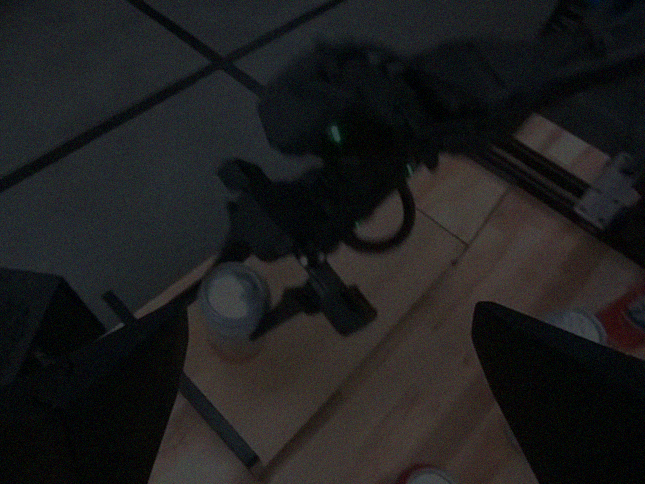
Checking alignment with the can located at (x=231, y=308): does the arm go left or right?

Left.

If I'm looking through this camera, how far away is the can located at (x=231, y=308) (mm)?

About 411 mm.

